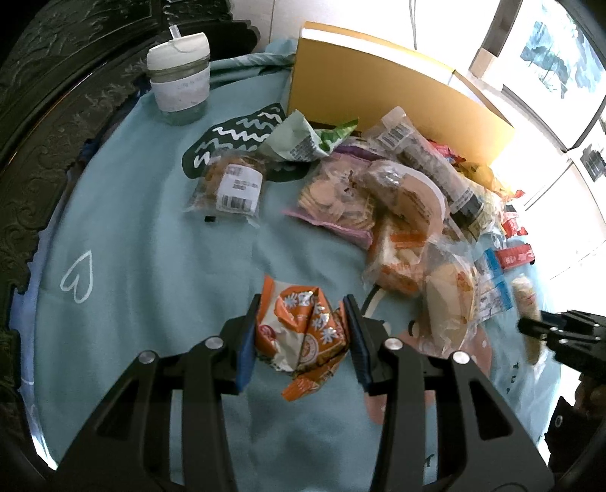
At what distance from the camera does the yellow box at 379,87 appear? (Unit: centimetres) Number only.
20.2
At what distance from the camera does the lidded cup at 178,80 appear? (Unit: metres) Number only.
0.192
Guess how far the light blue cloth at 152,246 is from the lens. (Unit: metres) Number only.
0.170
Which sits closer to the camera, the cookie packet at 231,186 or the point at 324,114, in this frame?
cookie packet at 231,186
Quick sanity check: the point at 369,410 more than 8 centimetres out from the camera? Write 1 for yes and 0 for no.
1
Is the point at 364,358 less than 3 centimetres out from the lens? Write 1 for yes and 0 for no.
0
